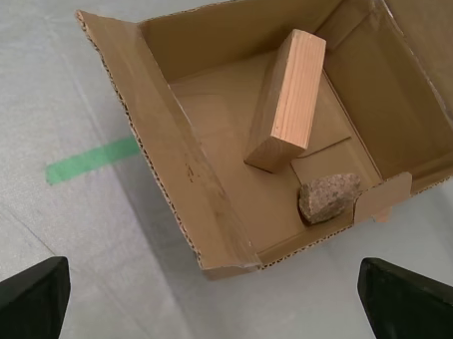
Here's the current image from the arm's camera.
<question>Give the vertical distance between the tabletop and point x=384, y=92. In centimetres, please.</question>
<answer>6.5</answer>
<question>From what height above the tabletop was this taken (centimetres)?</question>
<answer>35.3</answer>
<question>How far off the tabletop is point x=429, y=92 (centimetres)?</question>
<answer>10.4</answer>
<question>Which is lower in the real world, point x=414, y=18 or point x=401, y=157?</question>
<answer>point x=401, y=157</answer>
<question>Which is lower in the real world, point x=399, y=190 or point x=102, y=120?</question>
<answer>point x=102, y=120</answer>
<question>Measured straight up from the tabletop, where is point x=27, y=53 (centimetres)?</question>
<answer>0.0</answer>
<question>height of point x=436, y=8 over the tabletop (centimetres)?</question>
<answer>14.1</answer>
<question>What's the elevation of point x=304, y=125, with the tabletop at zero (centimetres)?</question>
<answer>7.1</answer>
